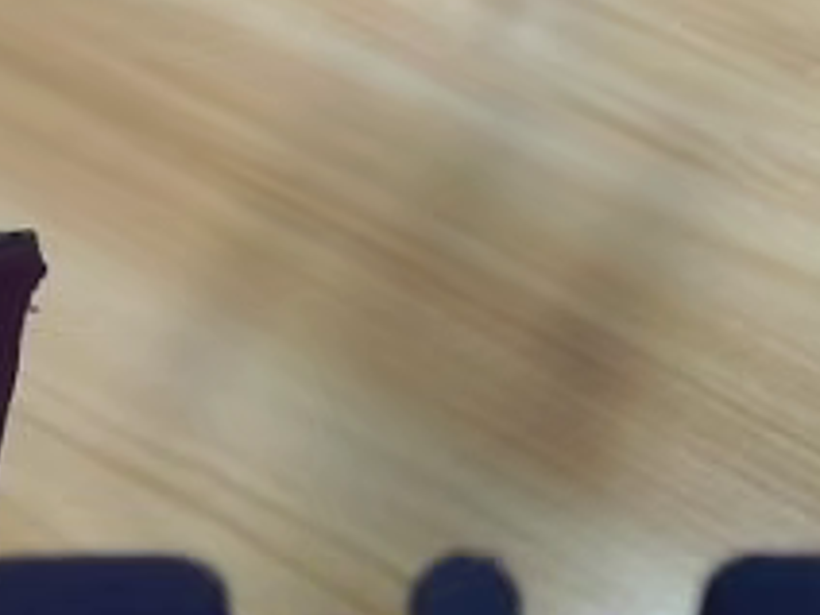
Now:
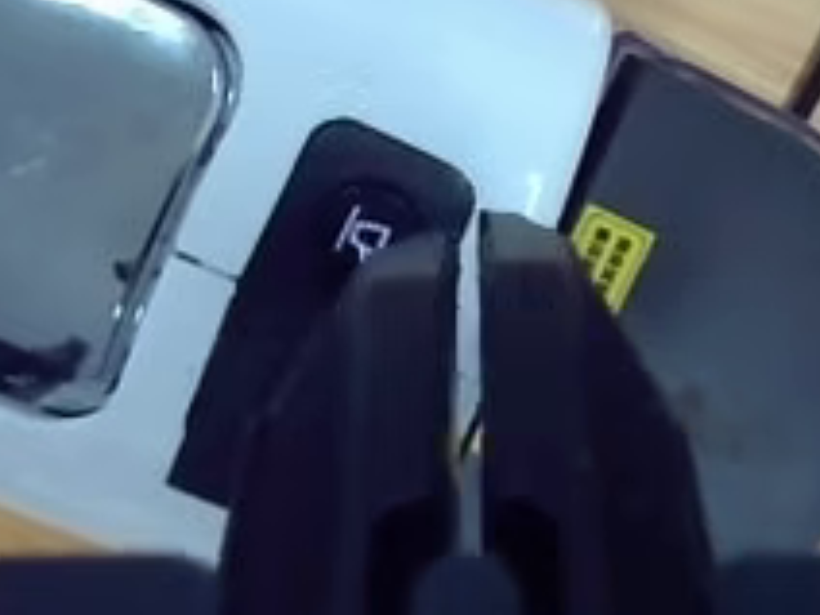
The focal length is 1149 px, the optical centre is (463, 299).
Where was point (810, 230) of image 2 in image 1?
out of view
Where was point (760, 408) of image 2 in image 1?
out of view
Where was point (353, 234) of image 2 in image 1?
out of view
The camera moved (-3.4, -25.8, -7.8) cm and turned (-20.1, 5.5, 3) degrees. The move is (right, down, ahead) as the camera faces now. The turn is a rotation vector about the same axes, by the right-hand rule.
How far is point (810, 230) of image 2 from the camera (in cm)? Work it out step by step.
Same point in image 1: out of view, so can't triangulate
Estimated depth ≈ 18.5 cm
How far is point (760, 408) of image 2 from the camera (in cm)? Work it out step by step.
Same point in image 1: out of view, so can't triangulate
Estimated depth ≈ 18.8 cm
